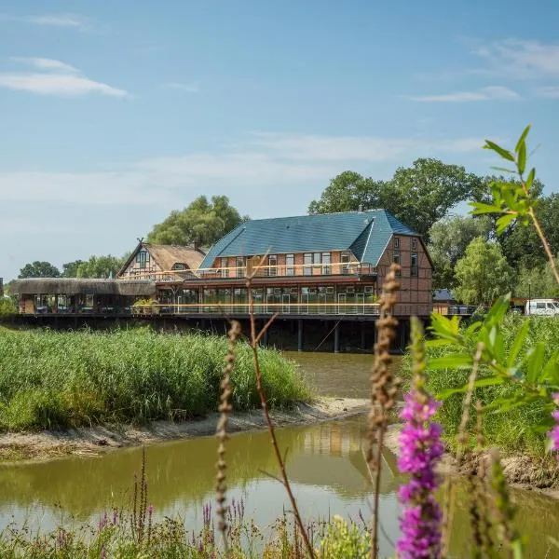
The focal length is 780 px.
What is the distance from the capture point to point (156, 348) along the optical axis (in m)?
17.6

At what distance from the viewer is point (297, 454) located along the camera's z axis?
601 inches

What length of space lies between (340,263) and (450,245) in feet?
67.0

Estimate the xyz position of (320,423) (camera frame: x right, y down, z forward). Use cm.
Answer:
(97, 344, 1866)

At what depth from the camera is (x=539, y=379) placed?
247 cm

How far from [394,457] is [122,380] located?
5.82 meters

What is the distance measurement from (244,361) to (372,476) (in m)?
17.1

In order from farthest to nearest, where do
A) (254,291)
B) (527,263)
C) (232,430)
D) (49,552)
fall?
(527,263)
(254,291)
(232,430)
(49,552)

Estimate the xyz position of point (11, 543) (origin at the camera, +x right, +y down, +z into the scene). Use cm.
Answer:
(-256, 253, 748)

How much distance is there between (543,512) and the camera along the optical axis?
35.9ft

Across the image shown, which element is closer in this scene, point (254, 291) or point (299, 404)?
point (299, 404)

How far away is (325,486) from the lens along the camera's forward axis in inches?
497

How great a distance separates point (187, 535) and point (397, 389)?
820 centimetres

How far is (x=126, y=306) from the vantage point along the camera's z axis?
55.4 m

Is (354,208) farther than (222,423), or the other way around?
(354,208)

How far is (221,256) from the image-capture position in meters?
54.2

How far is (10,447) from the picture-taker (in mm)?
14203

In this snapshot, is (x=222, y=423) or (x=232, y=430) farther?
(x=232, y=430)

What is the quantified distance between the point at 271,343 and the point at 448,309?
10.6 metres

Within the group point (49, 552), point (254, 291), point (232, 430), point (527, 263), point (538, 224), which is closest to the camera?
point (538, 224)

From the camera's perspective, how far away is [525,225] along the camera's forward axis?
2881 millimetres

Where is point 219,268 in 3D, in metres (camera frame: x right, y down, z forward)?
(-3.97, -0.71, 51.66)

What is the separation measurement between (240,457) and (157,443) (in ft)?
6.10
